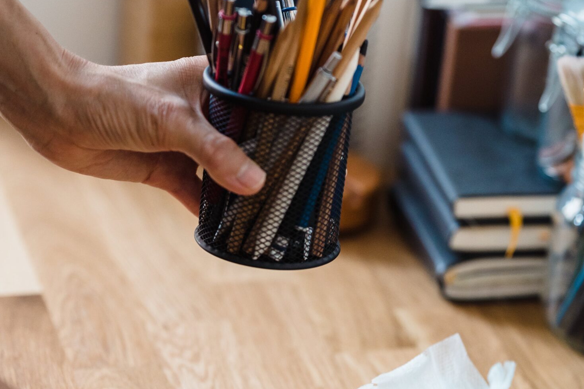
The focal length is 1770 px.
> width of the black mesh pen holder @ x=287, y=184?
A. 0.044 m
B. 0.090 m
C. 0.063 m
B.
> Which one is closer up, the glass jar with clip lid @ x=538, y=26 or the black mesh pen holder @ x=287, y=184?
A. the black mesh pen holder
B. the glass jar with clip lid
A.
